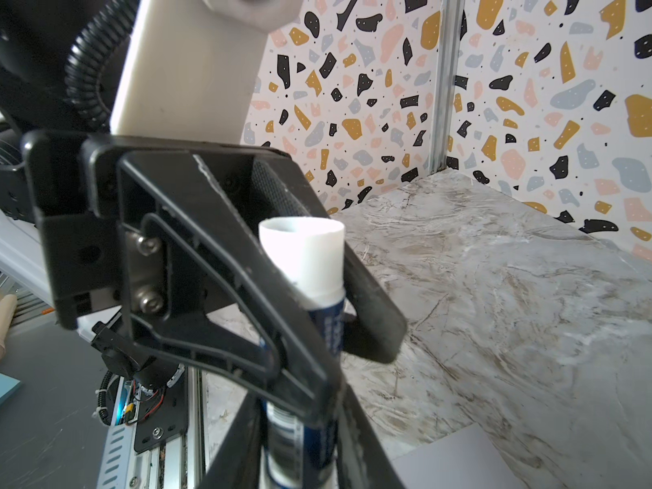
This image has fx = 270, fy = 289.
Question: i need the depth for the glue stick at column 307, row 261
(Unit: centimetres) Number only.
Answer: 7

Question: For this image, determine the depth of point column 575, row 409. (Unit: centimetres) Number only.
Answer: 34

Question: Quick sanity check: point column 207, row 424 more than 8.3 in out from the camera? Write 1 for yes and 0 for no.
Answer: 1

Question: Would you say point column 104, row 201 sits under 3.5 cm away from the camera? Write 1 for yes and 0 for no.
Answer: 0

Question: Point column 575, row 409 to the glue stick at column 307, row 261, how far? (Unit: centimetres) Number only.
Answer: 43

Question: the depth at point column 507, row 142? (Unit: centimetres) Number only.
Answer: 65

